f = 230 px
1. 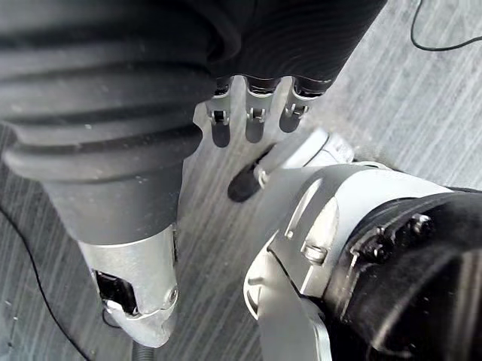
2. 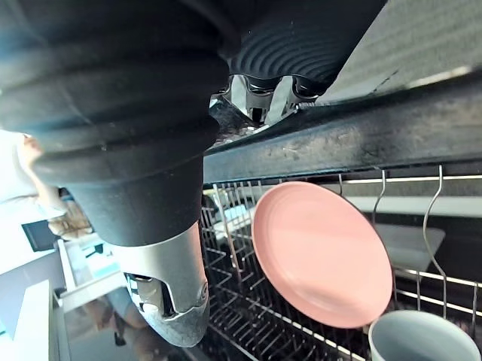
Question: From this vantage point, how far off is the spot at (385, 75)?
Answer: 16.6 cm, roughly.

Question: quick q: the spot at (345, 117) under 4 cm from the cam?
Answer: no

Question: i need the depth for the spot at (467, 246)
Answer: 13.1 cm or so.

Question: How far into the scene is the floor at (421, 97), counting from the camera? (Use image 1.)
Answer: I'd estimate 54.6 cm.

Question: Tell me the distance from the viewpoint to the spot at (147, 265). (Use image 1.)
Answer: Looks like 6.8 cm.

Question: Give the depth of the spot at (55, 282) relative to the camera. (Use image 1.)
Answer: Maybe 70.0 cm.

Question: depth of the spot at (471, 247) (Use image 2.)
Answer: Maybe 12.9 cm.

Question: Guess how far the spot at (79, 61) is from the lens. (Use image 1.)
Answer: Maybe 3.8 cm.

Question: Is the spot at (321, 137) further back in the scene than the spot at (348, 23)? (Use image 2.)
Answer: yes

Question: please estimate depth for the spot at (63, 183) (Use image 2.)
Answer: 5.3 cm, roughly.

